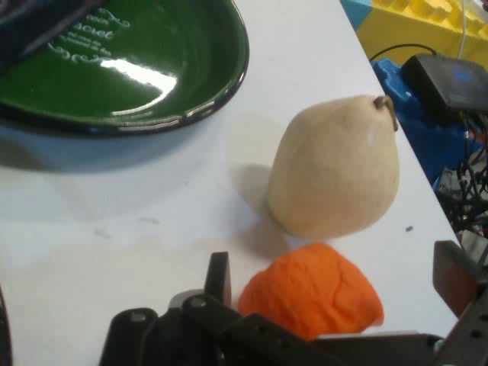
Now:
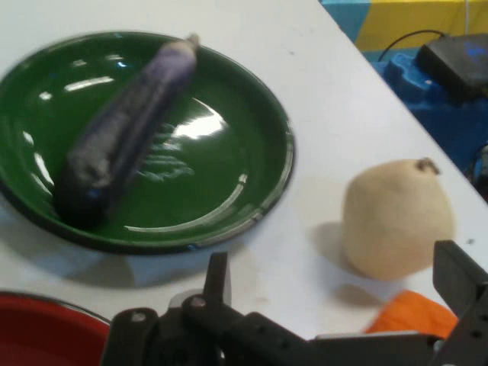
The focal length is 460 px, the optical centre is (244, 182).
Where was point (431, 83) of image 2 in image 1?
[410, 95]
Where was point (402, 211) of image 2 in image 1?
[342, 149]
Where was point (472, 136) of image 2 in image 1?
[436, 162]
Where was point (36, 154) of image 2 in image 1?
out of view
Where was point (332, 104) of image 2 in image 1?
[303, 53]
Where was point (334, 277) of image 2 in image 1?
[248, 221]
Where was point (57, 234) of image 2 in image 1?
out of view
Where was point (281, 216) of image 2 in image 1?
[208, 142]
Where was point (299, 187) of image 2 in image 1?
[238, 120]
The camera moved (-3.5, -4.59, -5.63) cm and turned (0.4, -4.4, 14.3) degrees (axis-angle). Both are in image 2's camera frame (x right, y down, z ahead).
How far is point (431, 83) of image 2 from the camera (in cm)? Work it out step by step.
In image 1: (410, 95)
Lens distortion: small
Corrected for the turn = (410, 95) rotated by (-0.4, 4.4, -14.3) degrees = (423, 52)
Parallax in y = 52 - 83 = -31 px
Pixels from centre = 52 - 182 = -130 px
Depth = (focal length * move down - pixels from centre * move ahead) / parallax = (460 * (-4.59) - (-130) * (-5.63)) / (-31) = (-2111.4 - 731.9) / (-31) = -2843.3 / (-31) = 91.7 cm
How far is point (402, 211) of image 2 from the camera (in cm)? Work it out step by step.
In image 1: (342, 149)
Lens distortion: small
Corrected for the turn = (342, 149) rotated by (-0.4, 4.4, -14.3) degrees = (368, 124)
Parallax in y = 124 - 211 = -87 px
Pixels from centre = 124 - 182 = -58 px
Depth = (focal length * move down - pixels from centre * move ahead) / parallax = (460 * (-4.59) - (-58) * (-5.63)) / (-87) = (-2111.4 - 326.54) / (-87) = -2437.94 / (-87) = 28.0 cm
